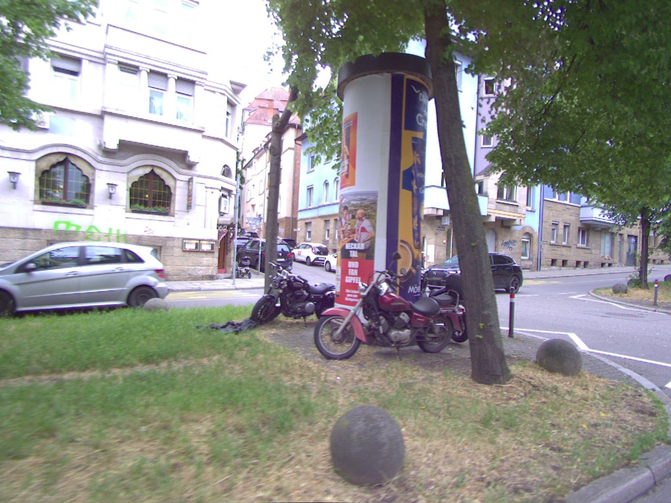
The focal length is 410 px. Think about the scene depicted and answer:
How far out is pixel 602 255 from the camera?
3725cm

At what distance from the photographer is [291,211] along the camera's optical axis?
4173 cm

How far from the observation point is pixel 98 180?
50.3 feet

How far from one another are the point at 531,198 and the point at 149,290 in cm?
2906

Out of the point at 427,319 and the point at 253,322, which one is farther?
the point at 253,322

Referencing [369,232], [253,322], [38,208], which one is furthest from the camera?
[38,208]

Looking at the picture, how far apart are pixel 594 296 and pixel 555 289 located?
6.23 ft

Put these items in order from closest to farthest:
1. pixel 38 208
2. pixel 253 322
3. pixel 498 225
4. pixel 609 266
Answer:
1. pixel 253 322
2. pixel 38 208
3. pixel 498 225
4. pixel 609 266

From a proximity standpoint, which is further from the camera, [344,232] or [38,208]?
[38,208]

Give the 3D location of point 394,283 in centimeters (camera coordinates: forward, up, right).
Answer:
(579, -44, 81)

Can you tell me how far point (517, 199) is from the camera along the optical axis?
2857cm

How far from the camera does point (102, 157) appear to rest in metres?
15.3

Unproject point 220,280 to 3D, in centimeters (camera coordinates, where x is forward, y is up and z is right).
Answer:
(1647, -114, -466)

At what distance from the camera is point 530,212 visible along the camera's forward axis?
102ft

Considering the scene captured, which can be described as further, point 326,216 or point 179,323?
point 326,216

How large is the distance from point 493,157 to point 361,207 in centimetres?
201

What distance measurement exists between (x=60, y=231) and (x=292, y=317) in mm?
11720

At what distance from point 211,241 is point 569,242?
96.4 ft

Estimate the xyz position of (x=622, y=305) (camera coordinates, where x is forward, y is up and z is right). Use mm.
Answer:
(13339, -1632, 8923)

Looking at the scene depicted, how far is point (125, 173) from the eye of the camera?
1596cm

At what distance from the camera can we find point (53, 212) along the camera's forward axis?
14.6 metres

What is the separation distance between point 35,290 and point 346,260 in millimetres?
6727

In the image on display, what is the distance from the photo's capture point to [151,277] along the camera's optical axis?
949cm
